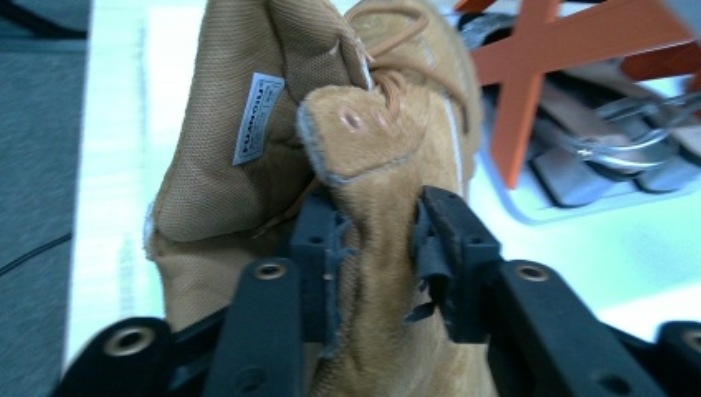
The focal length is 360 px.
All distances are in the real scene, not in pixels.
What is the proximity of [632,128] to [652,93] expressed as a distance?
0.072 meters

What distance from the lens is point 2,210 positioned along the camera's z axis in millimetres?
797

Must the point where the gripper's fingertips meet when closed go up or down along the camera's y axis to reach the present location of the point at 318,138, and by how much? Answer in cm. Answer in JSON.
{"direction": "up", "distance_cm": 2.3}

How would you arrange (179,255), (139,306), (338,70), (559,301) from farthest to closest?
(139,306) → (179,255) → (338,70) → (559,301)

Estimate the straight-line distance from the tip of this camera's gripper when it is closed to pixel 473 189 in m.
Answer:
0.211

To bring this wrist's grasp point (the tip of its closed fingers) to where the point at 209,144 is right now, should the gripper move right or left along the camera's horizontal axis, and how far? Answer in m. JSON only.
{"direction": "left", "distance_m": 0.054}

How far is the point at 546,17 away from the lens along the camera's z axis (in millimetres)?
238

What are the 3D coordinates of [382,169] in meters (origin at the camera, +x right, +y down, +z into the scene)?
(0.009, -0.008, 0.101)

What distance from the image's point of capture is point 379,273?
9.3 cm

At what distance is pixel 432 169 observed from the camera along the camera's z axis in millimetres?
135

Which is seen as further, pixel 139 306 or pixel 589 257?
pixel 589 257

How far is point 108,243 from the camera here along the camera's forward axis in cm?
23.6

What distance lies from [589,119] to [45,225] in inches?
40.39

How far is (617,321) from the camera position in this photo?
274 mm

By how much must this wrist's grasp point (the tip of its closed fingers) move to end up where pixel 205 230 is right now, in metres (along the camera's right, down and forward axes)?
(-0.067, 0.005, 0.028)

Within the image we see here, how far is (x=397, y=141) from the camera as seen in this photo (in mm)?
114

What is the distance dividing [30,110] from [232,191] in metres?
1.133

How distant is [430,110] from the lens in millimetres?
145

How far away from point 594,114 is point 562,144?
0.062 m

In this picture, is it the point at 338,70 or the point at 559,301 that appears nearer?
the point at 559,301

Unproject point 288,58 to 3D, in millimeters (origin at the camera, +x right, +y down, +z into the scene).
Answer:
(-19, -43, 111)

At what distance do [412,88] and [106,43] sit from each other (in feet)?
1.011

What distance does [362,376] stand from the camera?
9.2 cm

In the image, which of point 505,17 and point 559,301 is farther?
point 505,17

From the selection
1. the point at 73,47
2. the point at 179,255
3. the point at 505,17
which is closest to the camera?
the point at 179,255

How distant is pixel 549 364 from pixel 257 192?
119 millimetres

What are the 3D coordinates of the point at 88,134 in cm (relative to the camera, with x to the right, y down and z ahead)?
(-19.8, -4.8, 26.9)
